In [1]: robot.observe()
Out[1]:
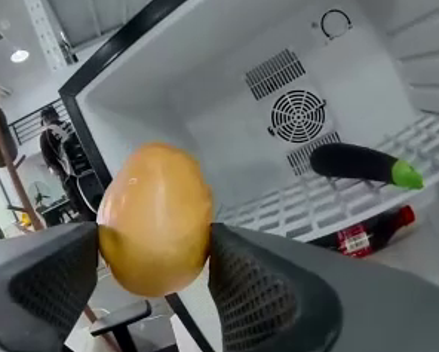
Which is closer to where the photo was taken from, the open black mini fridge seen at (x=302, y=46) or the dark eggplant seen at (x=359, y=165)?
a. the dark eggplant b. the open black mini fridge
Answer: a
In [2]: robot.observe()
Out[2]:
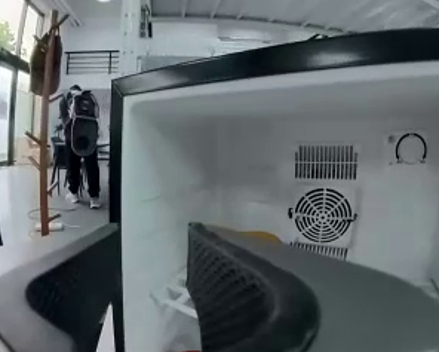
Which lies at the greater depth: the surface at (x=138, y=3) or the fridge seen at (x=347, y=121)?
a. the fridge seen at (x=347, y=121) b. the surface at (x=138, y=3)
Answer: b
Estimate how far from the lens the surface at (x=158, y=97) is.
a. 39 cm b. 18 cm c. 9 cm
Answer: b
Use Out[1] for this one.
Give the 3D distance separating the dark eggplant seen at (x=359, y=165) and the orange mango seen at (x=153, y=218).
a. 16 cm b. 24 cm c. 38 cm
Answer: b
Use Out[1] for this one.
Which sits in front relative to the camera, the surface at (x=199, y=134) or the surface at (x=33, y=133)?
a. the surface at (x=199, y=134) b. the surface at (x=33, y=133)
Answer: a
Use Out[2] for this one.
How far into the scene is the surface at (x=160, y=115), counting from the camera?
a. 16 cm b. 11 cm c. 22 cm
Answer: c
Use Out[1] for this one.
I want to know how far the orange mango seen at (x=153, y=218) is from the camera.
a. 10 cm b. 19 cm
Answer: a
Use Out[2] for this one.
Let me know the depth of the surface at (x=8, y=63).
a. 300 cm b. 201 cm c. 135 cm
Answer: a
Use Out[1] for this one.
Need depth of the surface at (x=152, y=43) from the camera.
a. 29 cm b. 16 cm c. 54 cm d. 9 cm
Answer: b
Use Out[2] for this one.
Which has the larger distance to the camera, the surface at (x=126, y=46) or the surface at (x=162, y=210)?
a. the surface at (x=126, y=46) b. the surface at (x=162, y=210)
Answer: a
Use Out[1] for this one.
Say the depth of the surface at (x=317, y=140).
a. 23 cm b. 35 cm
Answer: b
